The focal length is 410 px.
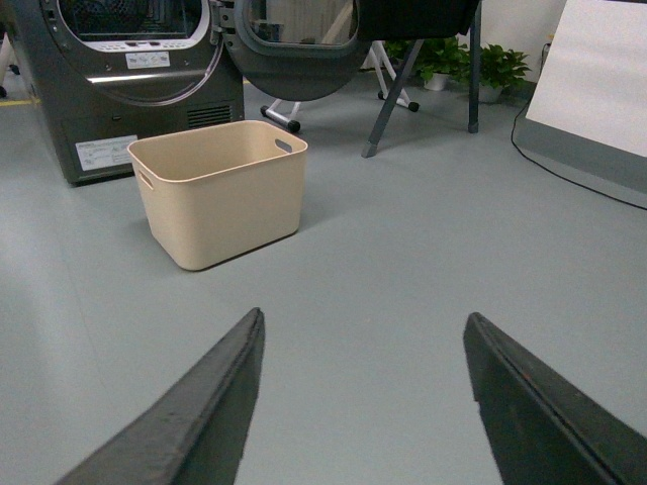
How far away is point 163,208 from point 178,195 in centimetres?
7.4

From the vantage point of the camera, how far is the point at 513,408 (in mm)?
78

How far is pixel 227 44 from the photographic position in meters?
1.259

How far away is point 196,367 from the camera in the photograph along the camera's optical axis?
7.7 centimetres

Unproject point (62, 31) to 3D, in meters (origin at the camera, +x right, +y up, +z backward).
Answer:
(-0.701, 0.582, -1.074)

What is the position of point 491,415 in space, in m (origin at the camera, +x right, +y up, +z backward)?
(0.036, -0.036, -0.086)

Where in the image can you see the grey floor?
(404, 254)

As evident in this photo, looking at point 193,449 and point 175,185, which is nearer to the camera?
point 193,449

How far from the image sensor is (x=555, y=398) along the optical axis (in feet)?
0.229

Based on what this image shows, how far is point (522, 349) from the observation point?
3.25 inches

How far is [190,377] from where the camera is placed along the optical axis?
0.074m

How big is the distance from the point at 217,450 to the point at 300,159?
3.188 feet

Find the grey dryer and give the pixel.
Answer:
[132,91]

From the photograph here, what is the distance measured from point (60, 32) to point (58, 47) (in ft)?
0.128

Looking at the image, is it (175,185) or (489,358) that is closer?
(489,358)

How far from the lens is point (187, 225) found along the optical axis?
2.934ft

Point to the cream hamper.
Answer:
[220, 193]

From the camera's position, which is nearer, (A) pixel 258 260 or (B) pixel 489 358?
(B) pixel 489 358

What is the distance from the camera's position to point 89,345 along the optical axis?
2.521 ft

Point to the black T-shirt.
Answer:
(414, 15)

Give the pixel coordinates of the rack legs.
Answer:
(389, 101)
